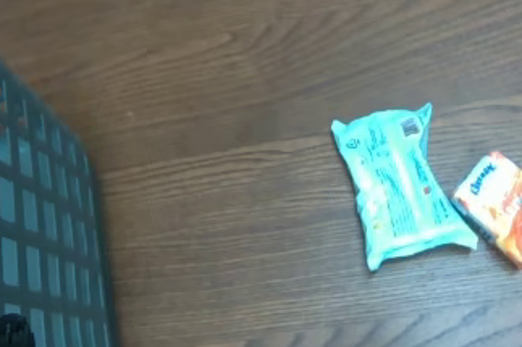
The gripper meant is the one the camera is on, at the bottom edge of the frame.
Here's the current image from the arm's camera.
1. Can you see if the packet at (411, 220) is left of the fingertips? Answer yes or no.
no
2. gripper pushed 180mm where it points... still short of the packet at (411, 220)? Answer yes or no.
yes
